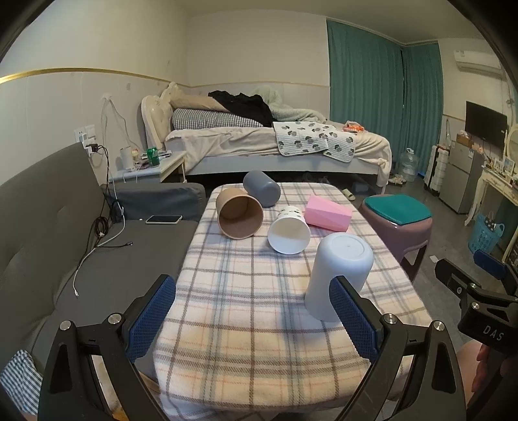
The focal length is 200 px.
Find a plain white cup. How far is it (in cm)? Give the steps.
Position in the image: (288, 233)
Edges: (278, 251), (302, 215)
Size in pixels = sqrt((302 - 278)^2 + (251 - 215)^2) = 43 px
True size ≈ 7.7 cm
Distance = focal length * true size / size in pixels = 200 * 7.7 / 43 = 35.8 cm
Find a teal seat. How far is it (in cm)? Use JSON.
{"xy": [401, 209], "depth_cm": 56.5}
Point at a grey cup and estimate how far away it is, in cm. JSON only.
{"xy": [258, 185], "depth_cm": 48.1}
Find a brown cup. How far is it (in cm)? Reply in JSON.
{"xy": [240, 212], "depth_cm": 45.5}
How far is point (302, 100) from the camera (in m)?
2.502
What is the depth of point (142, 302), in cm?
7.6
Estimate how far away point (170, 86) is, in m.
1.635
